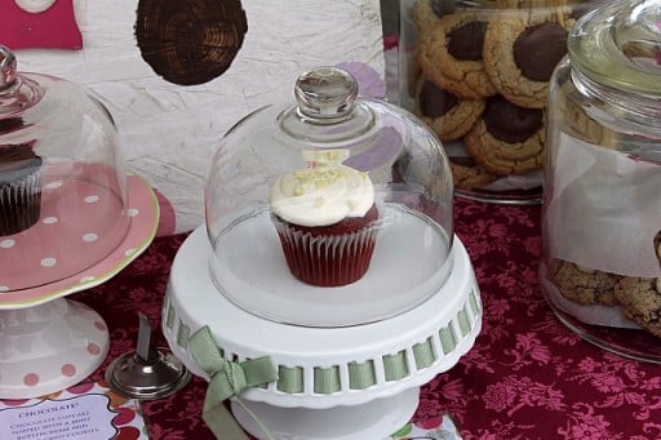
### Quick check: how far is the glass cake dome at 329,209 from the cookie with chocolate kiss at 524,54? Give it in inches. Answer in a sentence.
The vector from the glass cake dome at 329,209 to the cookie with chocolate kiss at 524,54 has a length of 12.0 inches.

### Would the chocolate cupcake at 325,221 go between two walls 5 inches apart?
Yes

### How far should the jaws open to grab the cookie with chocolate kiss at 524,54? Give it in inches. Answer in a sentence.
From the image, the width of the cookie with chocolate kiss at 524,54 is estimated at 2.8 inches.

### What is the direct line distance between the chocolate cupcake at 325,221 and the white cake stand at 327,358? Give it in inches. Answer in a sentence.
The real-world distance between the chocolate cupcake at 325,221 and the white cake stand at 327,358 is approximately 3.5 inches.

